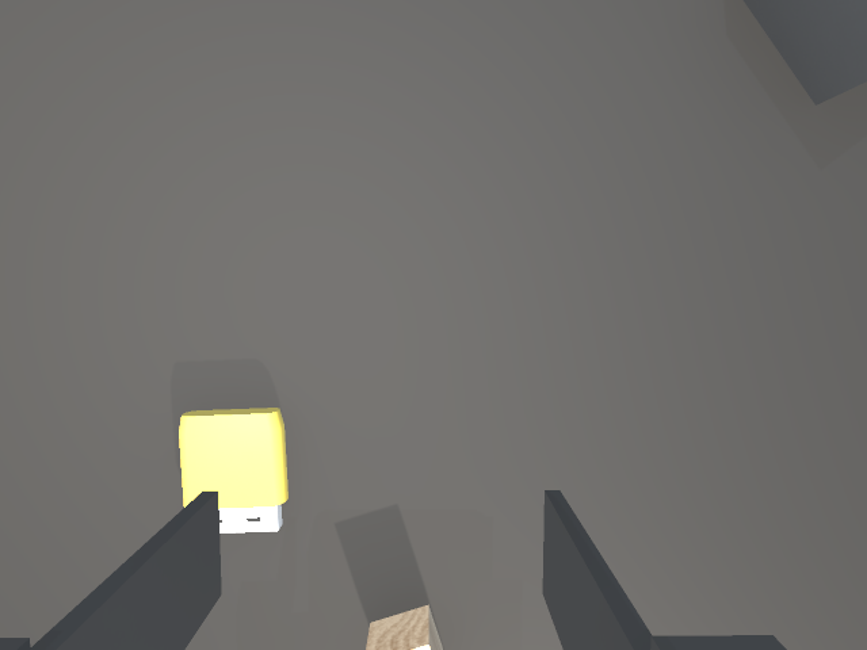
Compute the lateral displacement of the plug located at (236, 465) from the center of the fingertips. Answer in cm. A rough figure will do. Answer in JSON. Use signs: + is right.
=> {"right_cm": -6}
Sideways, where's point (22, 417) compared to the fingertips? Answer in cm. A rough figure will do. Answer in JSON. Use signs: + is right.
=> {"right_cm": -14}
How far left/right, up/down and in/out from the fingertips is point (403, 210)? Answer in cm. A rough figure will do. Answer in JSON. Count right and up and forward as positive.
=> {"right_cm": 0, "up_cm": 8, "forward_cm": 9}
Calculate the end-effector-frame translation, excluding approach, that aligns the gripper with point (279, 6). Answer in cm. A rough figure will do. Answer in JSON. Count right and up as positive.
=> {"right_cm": -4, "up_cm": 15}
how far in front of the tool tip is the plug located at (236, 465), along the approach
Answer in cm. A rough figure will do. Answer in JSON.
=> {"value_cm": 8}
